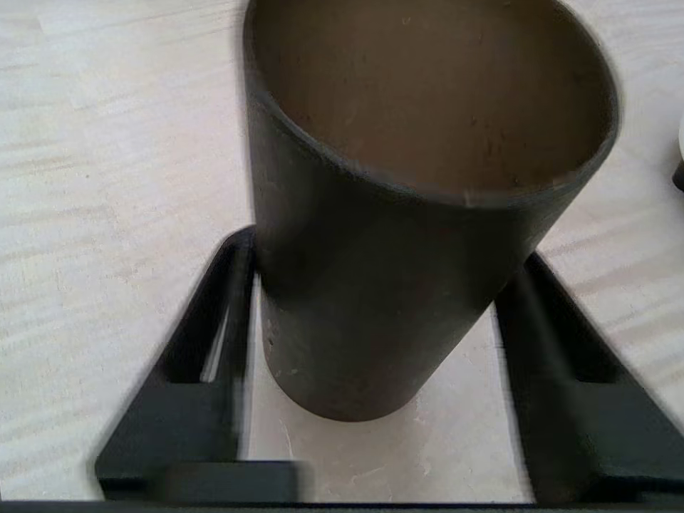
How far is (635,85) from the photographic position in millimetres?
321

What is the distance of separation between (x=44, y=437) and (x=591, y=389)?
153mm

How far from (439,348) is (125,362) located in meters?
0.108

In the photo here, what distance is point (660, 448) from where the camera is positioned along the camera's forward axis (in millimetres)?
81

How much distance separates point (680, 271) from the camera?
21.6 cm

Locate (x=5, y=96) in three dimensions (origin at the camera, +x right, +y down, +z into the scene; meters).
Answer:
(-0.183, -0.087, 0.245)

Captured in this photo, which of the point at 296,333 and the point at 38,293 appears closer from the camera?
the point at 296,333

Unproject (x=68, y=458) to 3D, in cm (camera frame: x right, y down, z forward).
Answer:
(-8.4, 6.2, 13.7)

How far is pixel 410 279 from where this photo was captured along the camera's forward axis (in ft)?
0.305

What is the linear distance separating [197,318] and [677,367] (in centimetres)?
18.4

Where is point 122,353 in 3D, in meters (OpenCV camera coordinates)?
(-0.078, 0.034, 0.160)

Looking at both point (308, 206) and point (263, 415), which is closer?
point (308, 206)

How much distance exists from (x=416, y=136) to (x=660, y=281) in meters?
0.144

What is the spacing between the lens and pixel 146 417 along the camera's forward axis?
0.268 ft

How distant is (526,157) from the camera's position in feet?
0.401

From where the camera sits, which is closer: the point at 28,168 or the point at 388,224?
the point at 388,224

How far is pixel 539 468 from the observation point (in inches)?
3.82

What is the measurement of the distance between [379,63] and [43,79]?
8.85 inches

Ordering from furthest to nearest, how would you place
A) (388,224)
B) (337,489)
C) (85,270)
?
(85,270) > (337,489) > (388,224)

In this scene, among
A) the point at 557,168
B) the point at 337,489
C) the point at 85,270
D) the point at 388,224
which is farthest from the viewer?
the point at 85,270

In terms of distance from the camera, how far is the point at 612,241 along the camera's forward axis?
8.79 inches

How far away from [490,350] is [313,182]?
0.124 meters

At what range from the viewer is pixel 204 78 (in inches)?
10.81
